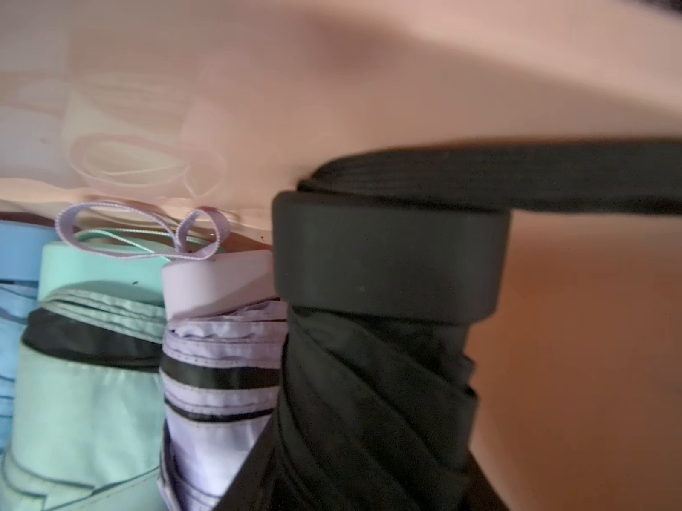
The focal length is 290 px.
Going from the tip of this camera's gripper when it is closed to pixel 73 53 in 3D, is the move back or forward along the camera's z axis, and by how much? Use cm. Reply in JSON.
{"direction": "back", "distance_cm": 4.4}

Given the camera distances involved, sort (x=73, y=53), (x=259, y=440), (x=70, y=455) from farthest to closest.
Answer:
(x=70, y=455) → (x=259, y=440) → (x=73, y=53)

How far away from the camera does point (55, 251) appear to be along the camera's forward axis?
0.112 metres

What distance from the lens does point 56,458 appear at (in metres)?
0.101

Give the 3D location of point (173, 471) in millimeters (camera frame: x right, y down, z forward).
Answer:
(-64, 77, 109)

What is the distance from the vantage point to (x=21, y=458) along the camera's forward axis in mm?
100

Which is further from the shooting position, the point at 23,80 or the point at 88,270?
the point at 88,270

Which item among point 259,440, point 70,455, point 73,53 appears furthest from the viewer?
point 70,455

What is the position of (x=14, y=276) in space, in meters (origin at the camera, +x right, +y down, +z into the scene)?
(-0.132, 0.008, 0.117)

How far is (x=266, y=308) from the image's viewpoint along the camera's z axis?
0.392 feet

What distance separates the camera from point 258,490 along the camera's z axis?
0.062 m

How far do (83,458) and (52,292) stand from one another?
0.058 metres

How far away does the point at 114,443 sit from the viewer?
0.107 metres

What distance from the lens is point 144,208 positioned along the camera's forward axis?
11.9cm

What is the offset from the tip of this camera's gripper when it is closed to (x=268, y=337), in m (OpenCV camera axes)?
(-0.035, -0.020, 0.024)

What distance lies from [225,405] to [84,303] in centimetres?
6.6

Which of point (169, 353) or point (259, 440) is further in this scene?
point (169, 353)

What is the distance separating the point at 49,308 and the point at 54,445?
0.150ft

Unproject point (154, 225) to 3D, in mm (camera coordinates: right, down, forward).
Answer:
(-80, -12, 124)

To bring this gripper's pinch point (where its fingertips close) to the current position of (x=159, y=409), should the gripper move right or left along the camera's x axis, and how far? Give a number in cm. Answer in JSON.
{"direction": "left", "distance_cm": 7.8}

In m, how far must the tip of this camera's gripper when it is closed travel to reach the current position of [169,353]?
0.074

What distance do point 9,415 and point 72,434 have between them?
0.032 metres

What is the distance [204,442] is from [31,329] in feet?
0.246

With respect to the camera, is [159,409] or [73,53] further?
[159,409]

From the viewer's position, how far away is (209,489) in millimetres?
109

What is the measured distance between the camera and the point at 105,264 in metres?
0.115

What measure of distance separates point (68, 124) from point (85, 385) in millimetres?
88
